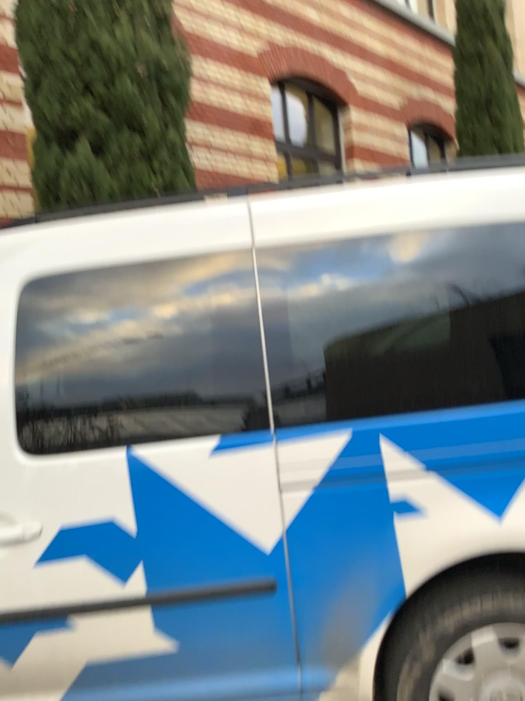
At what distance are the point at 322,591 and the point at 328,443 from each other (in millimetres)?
398

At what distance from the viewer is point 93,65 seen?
3893 mm

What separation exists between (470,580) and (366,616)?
390 mm

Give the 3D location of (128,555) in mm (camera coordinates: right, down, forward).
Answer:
(-360, 577, 1561)

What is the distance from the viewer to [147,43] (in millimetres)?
3953

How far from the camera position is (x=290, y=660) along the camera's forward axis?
158cm

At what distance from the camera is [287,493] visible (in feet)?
5.12

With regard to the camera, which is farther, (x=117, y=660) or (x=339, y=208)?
(x=339, y=208)

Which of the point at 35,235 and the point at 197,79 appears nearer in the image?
the point at 35,235

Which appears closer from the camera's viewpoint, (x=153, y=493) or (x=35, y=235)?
(x=153, y=493)

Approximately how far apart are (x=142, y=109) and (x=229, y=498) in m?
3.21

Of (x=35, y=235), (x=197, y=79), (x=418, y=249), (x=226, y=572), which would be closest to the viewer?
(x=226, y=572)

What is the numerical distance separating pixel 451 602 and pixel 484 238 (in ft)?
3.47

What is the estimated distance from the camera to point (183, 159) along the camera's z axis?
413cm

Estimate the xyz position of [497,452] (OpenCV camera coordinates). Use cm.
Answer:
(64, 29, 155)

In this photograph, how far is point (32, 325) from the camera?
5.49 feet

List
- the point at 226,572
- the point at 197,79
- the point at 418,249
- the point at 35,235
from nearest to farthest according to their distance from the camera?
the point at 226,572 → the point at 418,249 → the point at 35,235 → the point at 197,79

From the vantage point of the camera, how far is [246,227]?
1.76 m

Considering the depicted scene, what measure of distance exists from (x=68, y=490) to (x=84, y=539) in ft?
0.46

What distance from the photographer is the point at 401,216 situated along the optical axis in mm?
1749

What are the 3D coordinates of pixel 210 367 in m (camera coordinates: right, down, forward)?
(-0.14, 0.07, 1.62)

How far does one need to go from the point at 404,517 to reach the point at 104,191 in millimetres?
3097

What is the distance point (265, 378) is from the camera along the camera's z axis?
1612 mm
